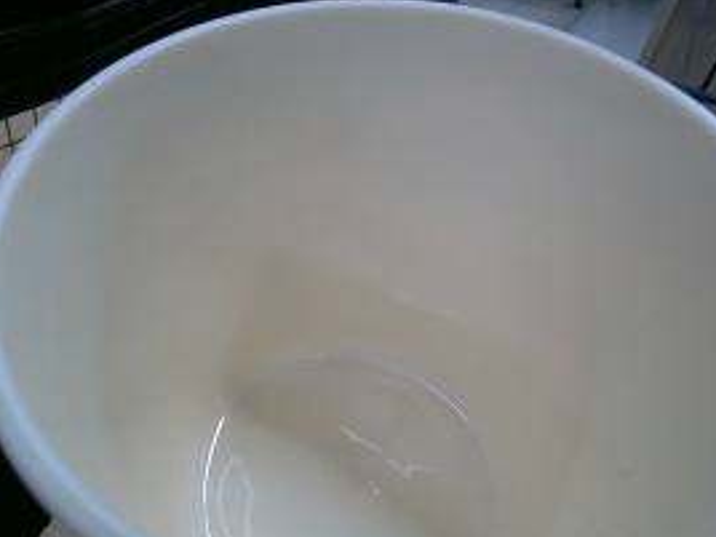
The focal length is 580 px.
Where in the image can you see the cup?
[407,295]

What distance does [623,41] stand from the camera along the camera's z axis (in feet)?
8.131

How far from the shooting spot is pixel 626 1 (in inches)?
113.64

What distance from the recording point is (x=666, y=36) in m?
1.323

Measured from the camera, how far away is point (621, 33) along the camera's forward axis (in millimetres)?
2548
